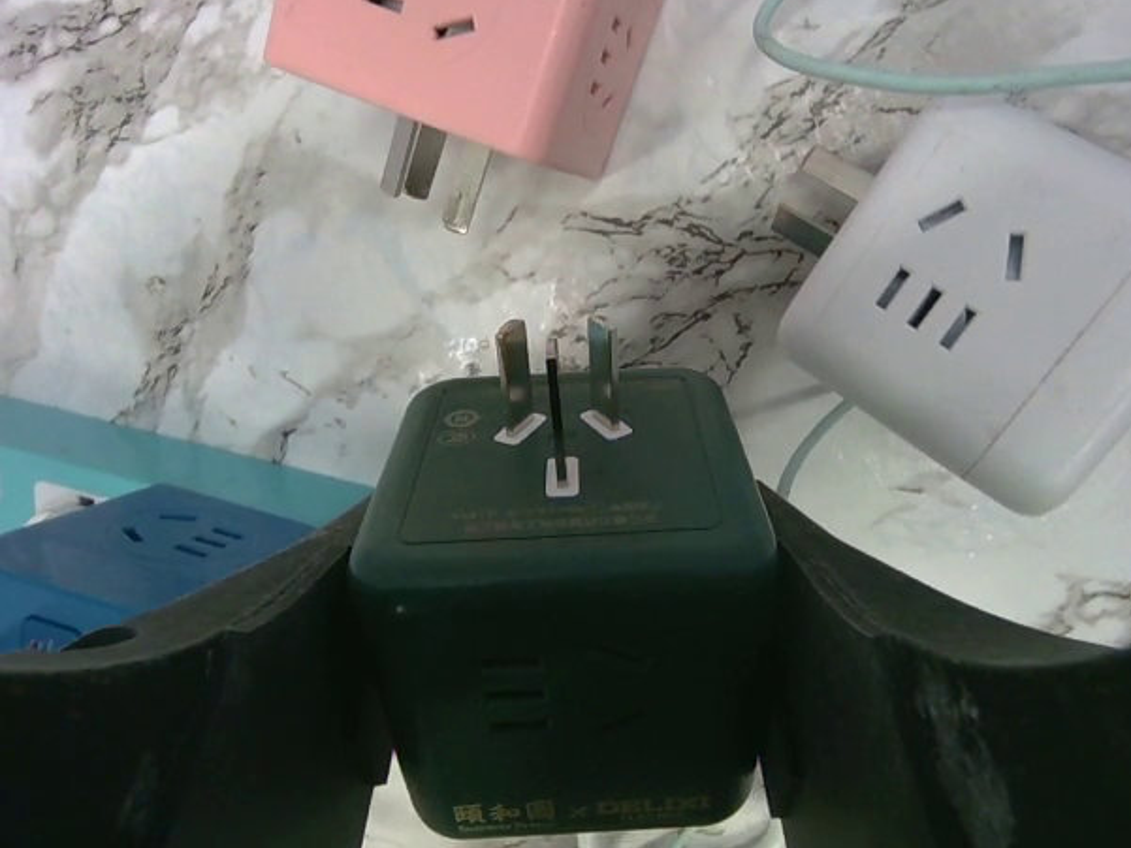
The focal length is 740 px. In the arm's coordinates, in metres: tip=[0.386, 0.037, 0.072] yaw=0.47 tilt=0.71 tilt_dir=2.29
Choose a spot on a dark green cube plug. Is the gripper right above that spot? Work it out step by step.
Dark green cube plug: at (567, 589)
Going straight down, the gripper lands at: (577, 500)
Gap right in the image ≈ 0.013 m
Gap up in the image ≈ 0.007 m, ignoring height (the point only appears below the landing spot because of the viewpoint)
Image right, in the arm's axes = (cos(yaw), sin(yaw)) = (cos(0.47), sin(0.47)) = (0.892, 0.453)
Image up, in the arm's axes = (-sin(yaw), cos(yaw)) = (-0.453, 0.892)
Move = gap right * image right + gap up * image up = 0.013 * (0.892, 0.453) + 0.007 * (-0.453, 0.892) = (0.008, 0.012) m
Goal = tip + move = (0.386, 0.037) + (0.008, 0.012) = (0.394, 0.049) m
Length of the move = sqrt(0.008^2 + 0.012^2) = 0.014 m
Lined up (within 0.02 m)? 0.014 < 0.02, so yes
